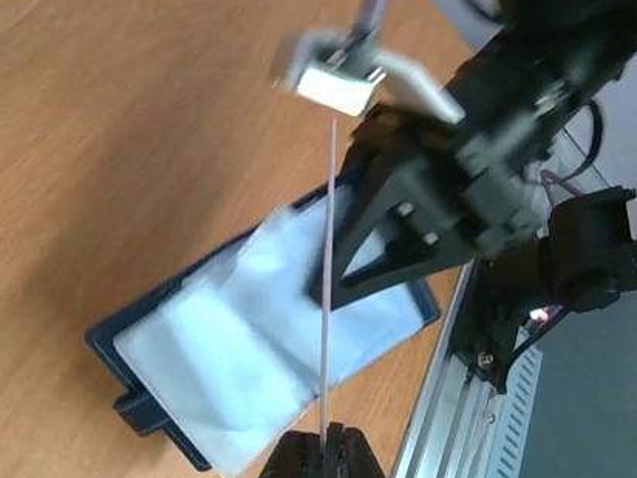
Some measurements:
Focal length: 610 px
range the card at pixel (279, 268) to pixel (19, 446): 15.8 cm.
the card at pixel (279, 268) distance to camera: 28.4 cm.
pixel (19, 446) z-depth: 29.7 cm.
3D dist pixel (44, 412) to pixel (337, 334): 15.8 cm.
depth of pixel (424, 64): 63.5 cm.
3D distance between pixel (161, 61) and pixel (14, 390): 23.8 cm.
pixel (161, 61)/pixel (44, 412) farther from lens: Pixel (161, 61).
